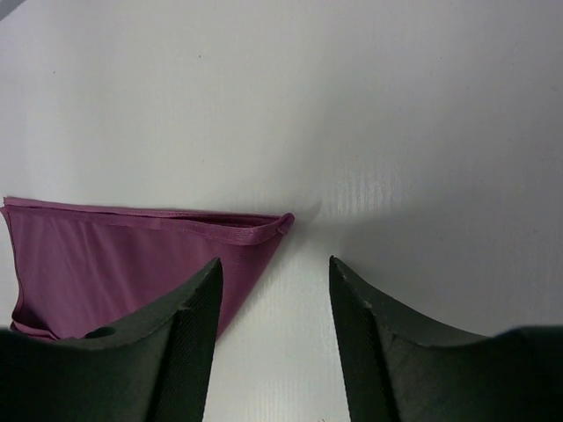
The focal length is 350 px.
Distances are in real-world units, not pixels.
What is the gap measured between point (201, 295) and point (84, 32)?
264 millimetres

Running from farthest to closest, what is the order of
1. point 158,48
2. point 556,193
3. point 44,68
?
point 44,68 > point 158,48 > point 556,193

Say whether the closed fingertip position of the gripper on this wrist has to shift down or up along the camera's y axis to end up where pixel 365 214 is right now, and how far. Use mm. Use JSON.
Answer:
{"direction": "up", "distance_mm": 19}

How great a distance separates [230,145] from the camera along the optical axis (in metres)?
0.184

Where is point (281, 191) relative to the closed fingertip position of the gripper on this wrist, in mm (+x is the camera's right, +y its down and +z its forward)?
(3, -31, 19)

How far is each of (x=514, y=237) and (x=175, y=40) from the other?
19.6cm

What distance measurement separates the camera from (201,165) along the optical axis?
20.2 cm

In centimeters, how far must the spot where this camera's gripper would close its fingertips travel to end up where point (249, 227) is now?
3.7

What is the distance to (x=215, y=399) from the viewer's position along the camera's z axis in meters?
0.230

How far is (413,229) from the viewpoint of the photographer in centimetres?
13.2

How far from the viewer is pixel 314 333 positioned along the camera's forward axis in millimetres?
170

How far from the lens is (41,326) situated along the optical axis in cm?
43.5

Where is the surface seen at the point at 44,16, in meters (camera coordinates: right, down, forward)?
(-0.207, -0.172, 0.300)

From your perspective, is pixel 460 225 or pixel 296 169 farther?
pixel 296 169

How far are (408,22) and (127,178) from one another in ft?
0.692

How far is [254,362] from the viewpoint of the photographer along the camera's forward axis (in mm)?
200

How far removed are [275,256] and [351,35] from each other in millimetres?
106

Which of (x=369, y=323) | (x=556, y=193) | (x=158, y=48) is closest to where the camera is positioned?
(x=369, y=323)

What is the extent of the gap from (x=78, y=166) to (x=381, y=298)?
0.299 metres

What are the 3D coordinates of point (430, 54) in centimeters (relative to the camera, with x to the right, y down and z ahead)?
(5.3, -5.5, 12.0)

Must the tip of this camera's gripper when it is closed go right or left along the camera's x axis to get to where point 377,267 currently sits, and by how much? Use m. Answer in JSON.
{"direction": "right", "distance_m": 0.043}

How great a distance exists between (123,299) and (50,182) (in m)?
0.159

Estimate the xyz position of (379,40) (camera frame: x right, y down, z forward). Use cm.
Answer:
(3.8, -6.5, 13.0)

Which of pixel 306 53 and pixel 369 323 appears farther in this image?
pixel 306 53

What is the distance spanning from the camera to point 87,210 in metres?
0.304

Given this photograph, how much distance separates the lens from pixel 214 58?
0.183 meters

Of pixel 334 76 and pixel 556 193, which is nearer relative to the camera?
pixel 556 193
